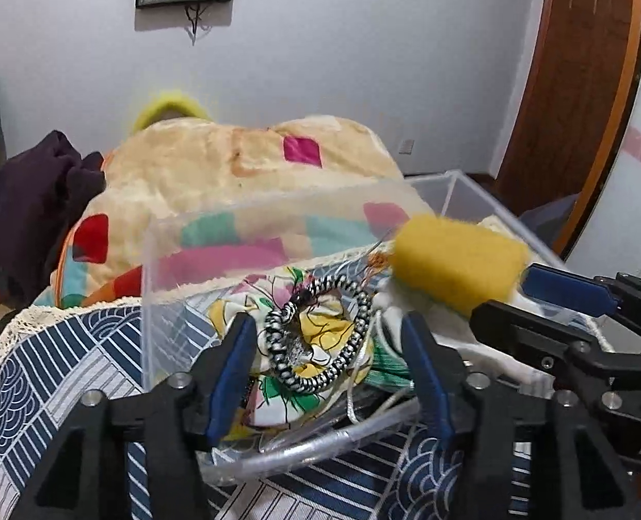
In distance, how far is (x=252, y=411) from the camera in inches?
4.68

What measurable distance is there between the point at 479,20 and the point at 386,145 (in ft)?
3.332

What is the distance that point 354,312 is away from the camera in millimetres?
158

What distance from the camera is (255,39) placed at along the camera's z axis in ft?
3.602

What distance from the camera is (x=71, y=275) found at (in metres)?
0.396

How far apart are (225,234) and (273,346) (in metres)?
0.113

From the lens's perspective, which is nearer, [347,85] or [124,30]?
[124,30]

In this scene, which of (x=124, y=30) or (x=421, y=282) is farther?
(x=124, y=30)

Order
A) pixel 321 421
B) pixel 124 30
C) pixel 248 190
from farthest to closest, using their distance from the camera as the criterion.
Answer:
1. pixel 124 30
2. pixel 248 190
3. pixel 321 421

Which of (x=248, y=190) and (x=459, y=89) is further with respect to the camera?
(x=459, y=89)

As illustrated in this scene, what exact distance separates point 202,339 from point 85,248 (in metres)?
0.387

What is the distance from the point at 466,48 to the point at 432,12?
1.110ft

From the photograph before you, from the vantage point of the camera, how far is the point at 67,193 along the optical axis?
44.3cm

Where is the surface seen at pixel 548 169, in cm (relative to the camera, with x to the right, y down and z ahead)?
(148.7, -57.0, 161.7)

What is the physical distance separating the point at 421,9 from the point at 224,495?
184.7cm

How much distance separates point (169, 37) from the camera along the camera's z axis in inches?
37.71

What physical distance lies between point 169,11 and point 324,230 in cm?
131.4

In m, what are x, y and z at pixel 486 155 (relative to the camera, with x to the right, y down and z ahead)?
(1.221, -0.757, 2.013)

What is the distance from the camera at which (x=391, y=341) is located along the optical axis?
0.159 m

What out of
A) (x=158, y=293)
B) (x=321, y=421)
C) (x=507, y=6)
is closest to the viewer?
(x=321, y=421)

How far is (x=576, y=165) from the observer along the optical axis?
1401 mm

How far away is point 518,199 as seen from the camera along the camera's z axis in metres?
1.923

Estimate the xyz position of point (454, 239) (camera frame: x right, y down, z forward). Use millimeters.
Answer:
(61, -9, 136)
